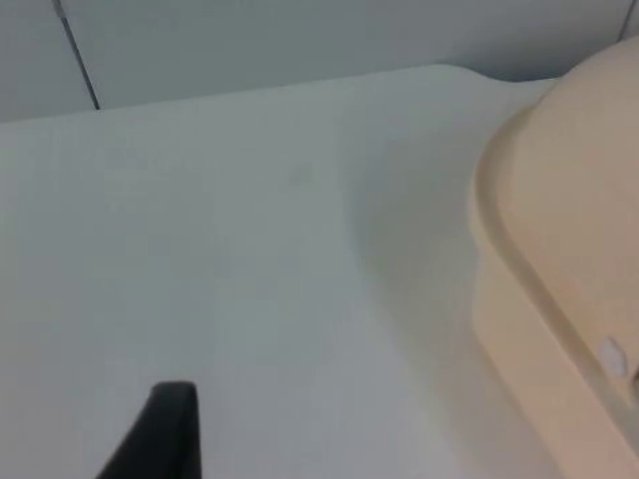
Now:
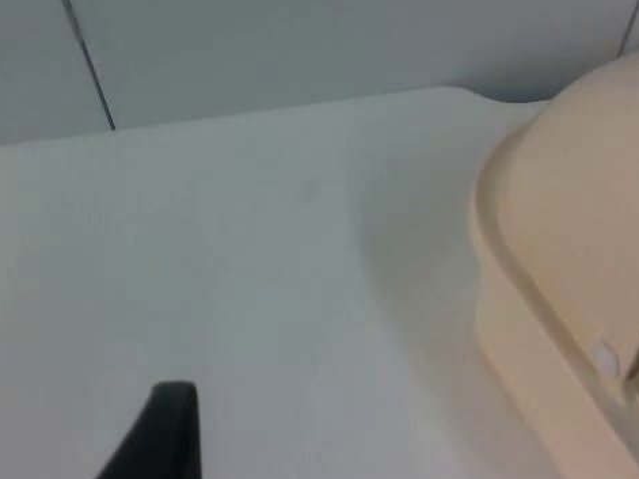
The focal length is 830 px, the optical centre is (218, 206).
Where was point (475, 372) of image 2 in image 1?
[472, 363]
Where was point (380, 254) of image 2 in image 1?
[374, 240]
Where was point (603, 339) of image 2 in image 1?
[610, 337]
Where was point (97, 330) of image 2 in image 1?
[80, 319]
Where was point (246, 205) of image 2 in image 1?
[235, 188]
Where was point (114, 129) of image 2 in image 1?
[99, 108]
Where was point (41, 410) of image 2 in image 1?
[22, 402]
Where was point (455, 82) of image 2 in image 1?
[452, 60]
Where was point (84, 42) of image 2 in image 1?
[66, 18]
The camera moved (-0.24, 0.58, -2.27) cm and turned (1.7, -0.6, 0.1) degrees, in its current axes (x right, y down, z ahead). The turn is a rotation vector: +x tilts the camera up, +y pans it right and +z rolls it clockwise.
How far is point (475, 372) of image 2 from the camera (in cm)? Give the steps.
In image 1: (472, 363)
Lens distortion: small
Without the rotation = (472, 363) rotated by (-1.7, 0.6, -0.1) degrees = (483, 389)
Parallax in y = 389 - 372 = 17 px
Pixels from centre = 389 - 206 = 183 px
Depth = (focal length * move down - pixels from centre * move ahead) / parallax = (830 * 0.58 - 183 * (-2.27)) / 17 = (481.4 - (-415.41)) / 17 = 896.81 / 17 = 52.8 cm
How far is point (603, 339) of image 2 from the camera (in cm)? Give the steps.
In image 1: (610, 337)
Lens distortion: small
Without the rotation = (610, 337) rotated by (-1.7, 0.6, -0.1) degrees = (623, 362)
Parallax in y = 362 - 339 = 23 px
Pixels from centre = 362 - 206 = 156 px
Depth = (focal length * move down - pixels from centre * move ahead) / parallax = (830 * 0.58 - 156 * (-2.27)) / 23 = (481.4 - (-354.12)) / 23 = 835.52 / 23 = 36.3 cm
